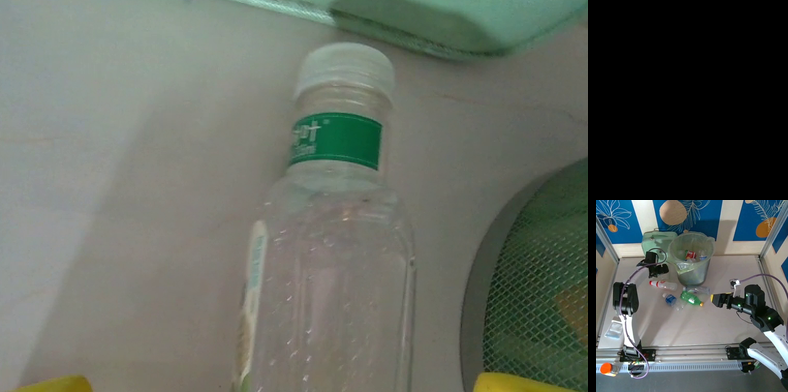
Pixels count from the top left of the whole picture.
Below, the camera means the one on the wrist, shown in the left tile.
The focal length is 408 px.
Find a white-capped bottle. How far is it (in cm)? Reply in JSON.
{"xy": [326, 307], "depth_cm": 13.2}
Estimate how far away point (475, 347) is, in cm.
19.1
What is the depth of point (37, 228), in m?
0.158
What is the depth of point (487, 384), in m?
0.087
